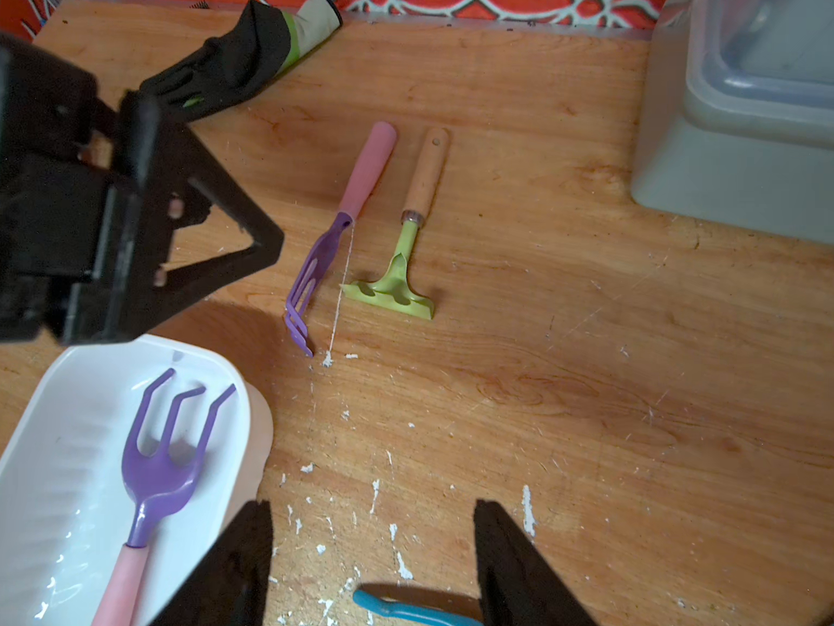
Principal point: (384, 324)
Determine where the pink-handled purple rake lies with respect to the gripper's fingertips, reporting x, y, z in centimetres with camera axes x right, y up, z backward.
(0.1, 20.3, -24.3)
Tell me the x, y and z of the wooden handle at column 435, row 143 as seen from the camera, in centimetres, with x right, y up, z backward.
(5.1, 14.7, -32.9)
